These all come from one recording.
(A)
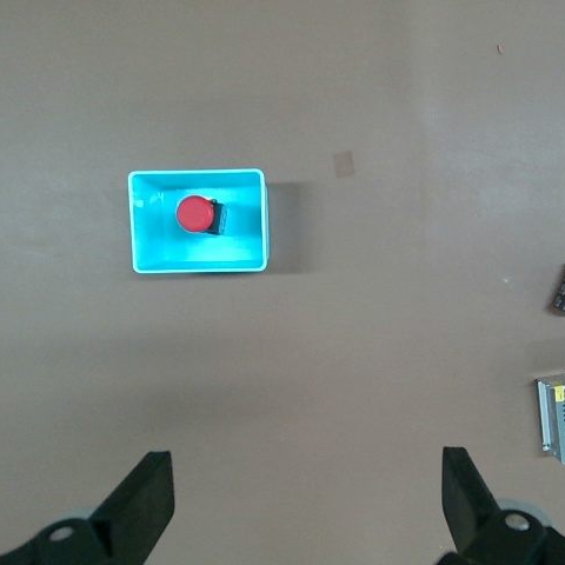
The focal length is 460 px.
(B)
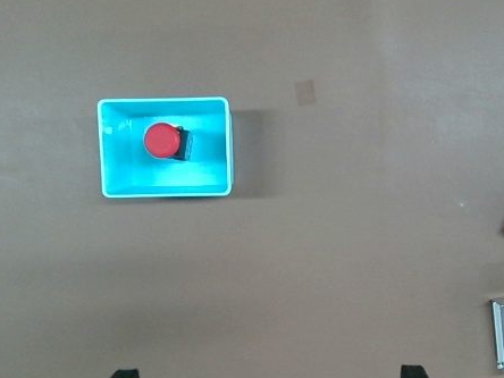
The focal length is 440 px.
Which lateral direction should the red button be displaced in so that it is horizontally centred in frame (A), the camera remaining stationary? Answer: Right.
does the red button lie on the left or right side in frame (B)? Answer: Left.
